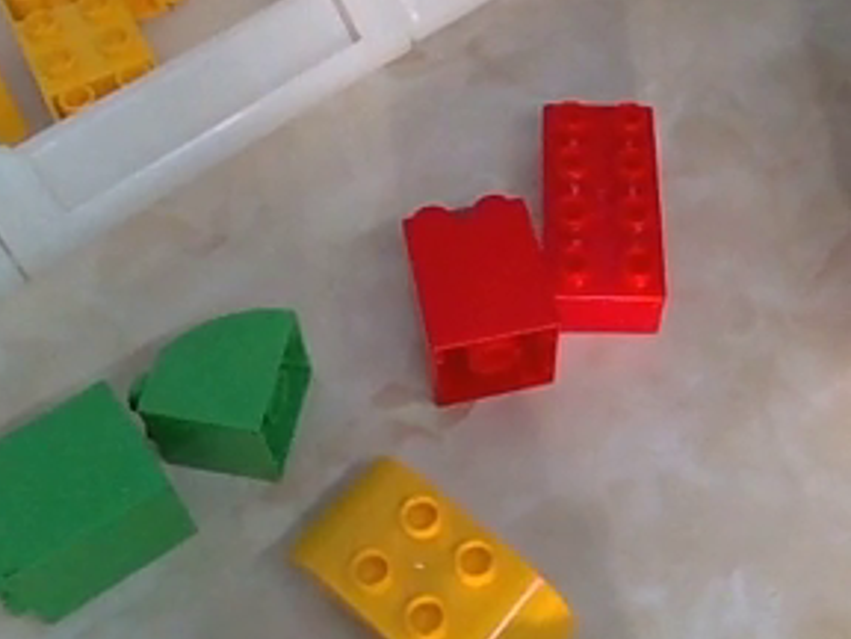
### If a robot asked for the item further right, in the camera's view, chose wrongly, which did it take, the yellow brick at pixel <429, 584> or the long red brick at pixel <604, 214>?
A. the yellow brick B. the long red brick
A. the yellow brick

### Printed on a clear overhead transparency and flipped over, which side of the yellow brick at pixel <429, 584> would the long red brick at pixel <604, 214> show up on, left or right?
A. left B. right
A. left

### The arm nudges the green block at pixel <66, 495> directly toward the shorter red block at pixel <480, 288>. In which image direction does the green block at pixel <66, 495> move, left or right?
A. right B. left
A. right

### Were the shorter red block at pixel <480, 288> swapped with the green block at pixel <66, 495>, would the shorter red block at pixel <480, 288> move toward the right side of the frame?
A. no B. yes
A. no

